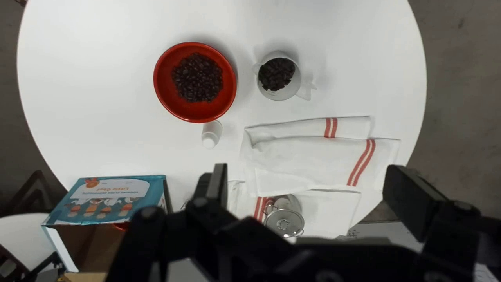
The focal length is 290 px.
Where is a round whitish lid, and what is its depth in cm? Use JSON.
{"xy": [284, 220], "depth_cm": 68.3}
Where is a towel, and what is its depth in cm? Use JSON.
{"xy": [303, 154], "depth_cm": 67.1}
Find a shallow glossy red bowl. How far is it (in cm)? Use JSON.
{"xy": [199, 112], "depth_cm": 61.6}
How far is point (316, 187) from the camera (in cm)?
72.9
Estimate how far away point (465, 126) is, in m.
1.50
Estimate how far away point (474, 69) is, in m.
1.35
